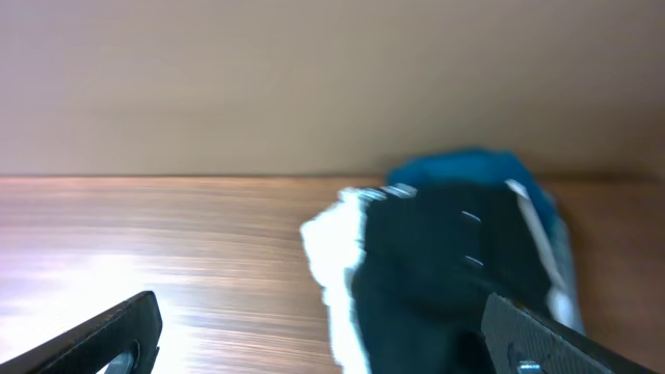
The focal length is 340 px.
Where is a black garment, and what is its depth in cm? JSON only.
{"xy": [451, 250], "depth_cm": 29.6}
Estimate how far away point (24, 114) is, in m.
0.44
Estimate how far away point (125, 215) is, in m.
0.53
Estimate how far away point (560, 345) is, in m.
0.07
